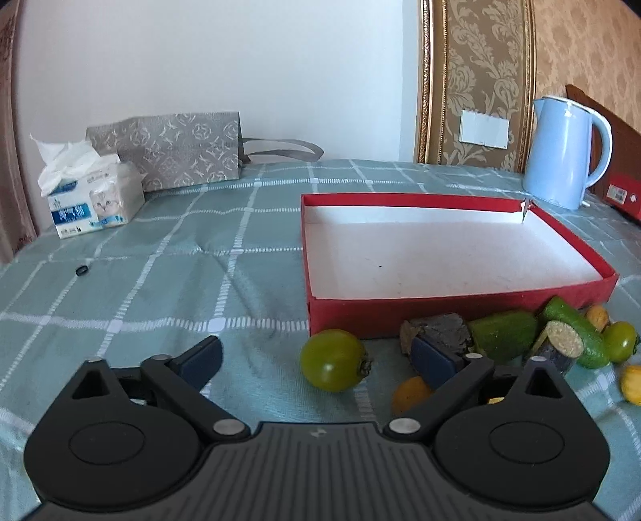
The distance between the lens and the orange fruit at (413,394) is 124 mm.
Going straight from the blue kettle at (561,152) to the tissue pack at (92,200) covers 818 mm.
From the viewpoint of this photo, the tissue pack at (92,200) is 311 mm away.
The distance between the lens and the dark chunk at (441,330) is 152 mm.
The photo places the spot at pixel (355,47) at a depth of 616 mm.
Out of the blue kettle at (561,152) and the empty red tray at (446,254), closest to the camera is the empty red tray.
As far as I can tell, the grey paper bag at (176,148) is 428 mm from the camera.
